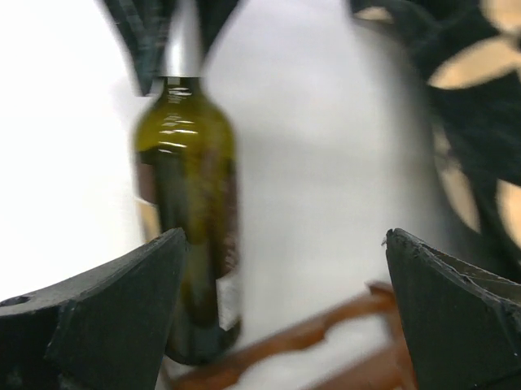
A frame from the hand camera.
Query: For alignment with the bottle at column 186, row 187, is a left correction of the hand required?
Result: Yes.
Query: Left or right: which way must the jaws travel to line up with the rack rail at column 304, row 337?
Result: Right.
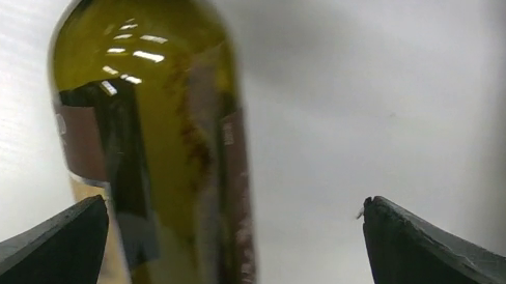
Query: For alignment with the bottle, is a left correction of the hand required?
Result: Yes.
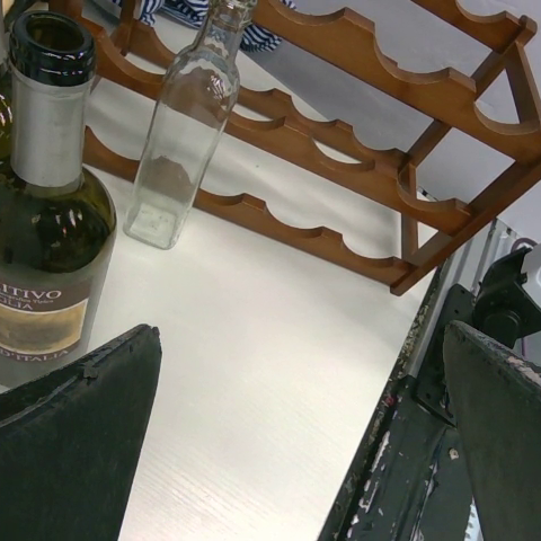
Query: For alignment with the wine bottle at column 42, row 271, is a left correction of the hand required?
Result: Yes.
